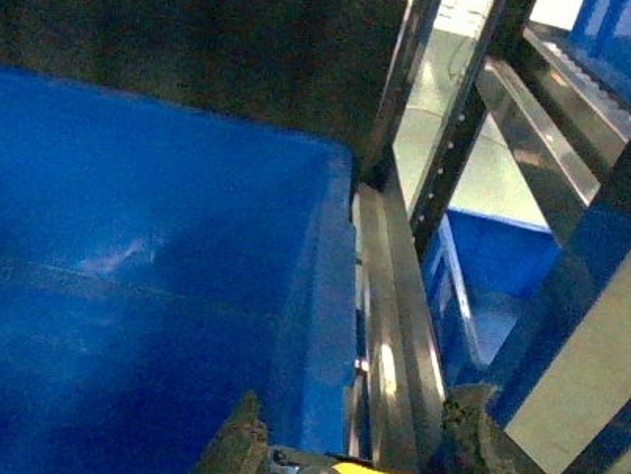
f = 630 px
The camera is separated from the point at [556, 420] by 279 millimetres.
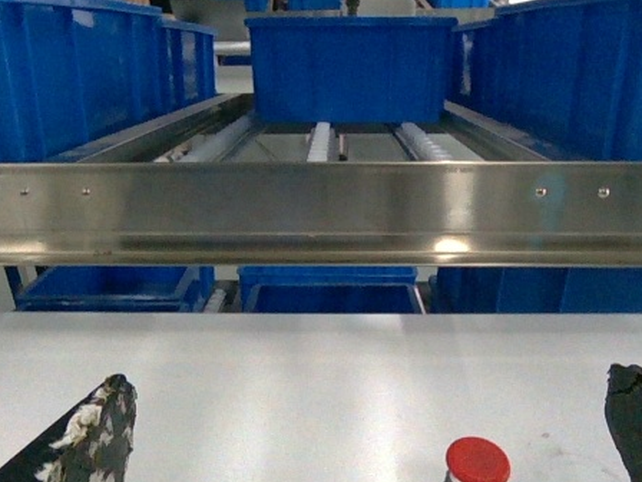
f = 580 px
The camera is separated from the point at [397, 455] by 439 millimetres.
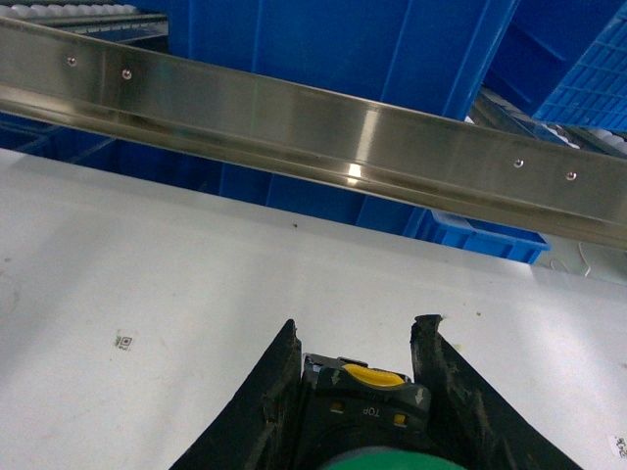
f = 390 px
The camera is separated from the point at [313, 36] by 378 millimetres.
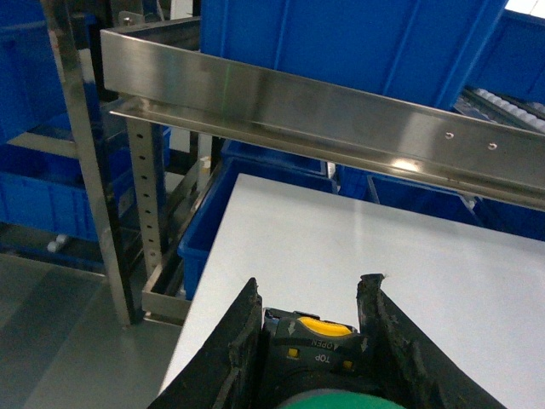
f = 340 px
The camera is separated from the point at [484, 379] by 361 millimetres.
